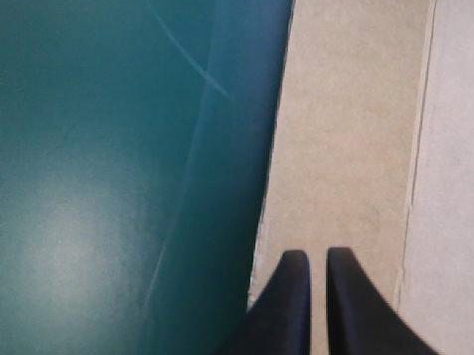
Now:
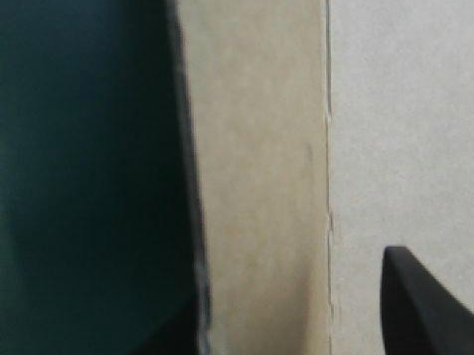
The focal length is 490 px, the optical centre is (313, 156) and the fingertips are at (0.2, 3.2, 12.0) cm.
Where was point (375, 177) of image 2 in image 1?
[437, 253]
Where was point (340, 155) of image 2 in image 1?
[415, 232]
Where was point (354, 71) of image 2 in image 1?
[431, 182]
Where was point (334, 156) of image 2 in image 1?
[411, 232]
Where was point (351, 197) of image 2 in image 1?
[419, 262]
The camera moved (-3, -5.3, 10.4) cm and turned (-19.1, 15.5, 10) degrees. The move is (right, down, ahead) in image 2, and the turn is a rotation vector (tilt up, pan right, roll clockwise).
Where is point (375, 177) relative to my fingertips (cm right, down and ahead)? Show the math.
In image 1: (437, 253)
Lens distortion: small
With the camera's turn undone = (437, 253) rotated by (19.1, -15.5, -10) degrees = (301, 77)
Disparity in y = 77 - 177 = -100 px
Pixels from centre = 77 - 156 = -79 px
Depth = (focal length · move down - pixels from centre · move ahead) / disparity = (490 · (-5.3) - (-79) · 10.4) / (-100) = (-2597 - (-821.6)) / (-100) = -1775.4 / (-100) = 17.8 cm
Right of the camera = (x - centre x) · depth / focal length = (375 - 313) · 17.8 / 490 = 2.3 cm
Down from the camera = (y - centre y) · depth / focal length = (177 - 156) · 17.8 / 490 = 0.8 cm
Offset = (right, down, depth) - fingertips = (2.3, 0.8, 17.8) - (0.2, 3.2, 12.0) = (2.1, -2.4, 5.8) cm
Would closing now pinch that exact spot? no
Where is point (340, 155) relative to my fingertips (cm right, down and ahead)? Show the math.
In image 1: (415, 232)
Lens distortion: small
With the camera's turn undone = (415, 232) rotated by (19.1, -15.5, -10) degrees = (278, 60)
Disparity in y = 60 - 155 = -95 px
Pixels from centre = 60 - 156 = -96 px
Depth = (focal length · move down - pixels from centre · move ahead) / disparity = (490 · (-5.3) - (-96) · 10.4) / (-95) = (-2597 - (-998.4)) / (-95) = -1598.6 / (-95) = 16.8 cm
Right of the camera = (x - centre x) · depth / focal length = (340 - 313) · 16.8 / 490 = 0.9 cm
Down from the camera = (y - centre y) · depth / focal length = (155 - 156) · 16.8 / 490 = 0.0 cm
Offset = (right, down, depth) - fingertips = (0.9, 0.0, 16.8) - (0.2, 3.2, 12.0) = (0.7, -3.2, 4.8) cm
Would closing now pinch that exact spot? no
